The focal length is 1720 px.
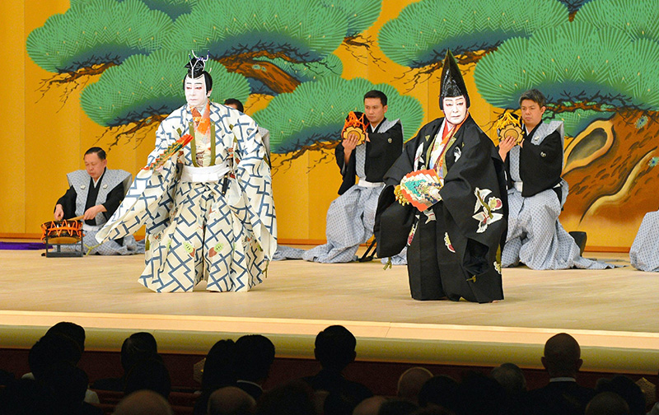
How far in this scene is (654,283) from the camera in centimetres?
1275

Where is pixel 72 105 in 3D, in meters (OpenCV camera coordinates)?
(-3.58, -1.42, 23.94)

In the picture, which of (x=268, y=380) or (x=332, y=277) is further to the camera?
(x=332, y=277)

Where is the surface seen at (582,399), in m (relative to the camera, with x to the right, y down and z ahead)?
(0.76, 0.58, 5.17)

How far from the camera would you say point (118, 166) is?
2350cm

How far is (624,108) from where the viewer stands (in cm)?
2019

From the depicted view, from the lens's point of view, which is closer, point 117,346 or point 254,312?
point 117,346

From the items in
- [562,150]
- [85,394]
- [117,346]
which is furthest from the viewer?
[562,150]

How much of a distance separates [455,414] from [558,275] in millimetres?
10042

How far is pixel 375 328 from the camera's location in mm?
7715

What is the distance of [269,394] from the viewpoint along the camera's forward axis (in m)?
4.11

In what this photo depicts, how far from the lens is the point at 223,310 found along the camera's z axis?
31.1 feet

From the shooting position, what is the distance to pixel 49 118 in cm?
2398

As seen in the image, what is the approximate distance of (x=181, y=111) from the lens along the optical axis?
12.0 metres

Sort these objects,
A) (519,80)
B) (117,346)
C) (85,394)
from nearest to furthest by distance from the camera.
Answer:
(85,394) < (117,346) < (519,80)

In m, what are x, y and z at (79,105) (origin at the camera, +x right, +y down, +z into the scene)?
(-3.48, -1.42, 23.91)

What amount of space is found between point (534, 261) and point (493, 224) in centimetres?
565

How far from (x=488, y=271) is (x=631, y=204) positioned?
386 inches

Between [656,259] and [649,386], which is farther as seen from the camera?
[656,259]

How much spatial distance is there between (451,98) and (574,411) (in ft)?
20.1

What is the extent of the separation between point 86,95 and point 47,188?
142 centimetres

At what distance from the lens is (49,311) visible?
8.87 m

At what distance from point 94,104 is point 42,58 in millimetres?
1058
